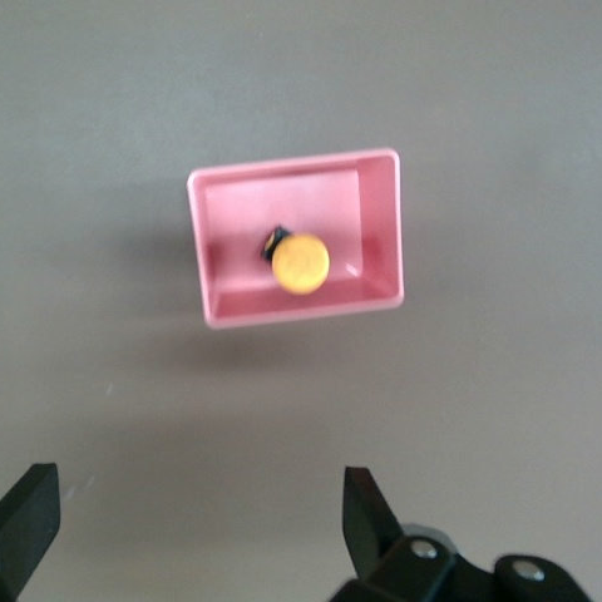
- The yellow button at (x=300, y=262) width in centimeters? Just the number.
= 3.8
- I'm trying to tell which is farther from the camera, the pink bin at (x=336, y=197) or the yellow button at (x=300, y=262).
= pink bin
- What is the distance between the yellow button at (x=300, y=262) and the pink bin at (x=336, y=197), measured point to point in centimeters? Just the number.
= 10.0
